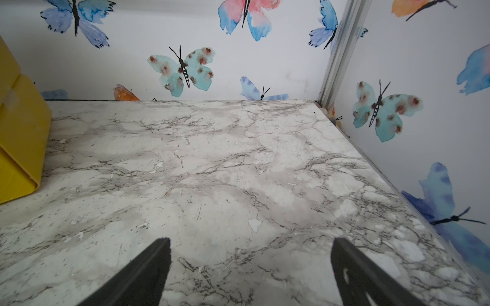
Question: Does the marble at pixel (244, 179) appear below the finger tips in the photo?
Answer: no

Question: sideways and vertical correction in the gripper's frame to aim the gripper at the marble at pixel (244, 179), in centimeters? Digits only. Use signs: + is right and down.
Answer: (-0.5, 5.6)

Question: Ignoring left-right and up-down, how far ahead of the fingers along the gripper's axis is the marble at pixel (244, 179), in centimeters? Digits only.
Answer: 14.4

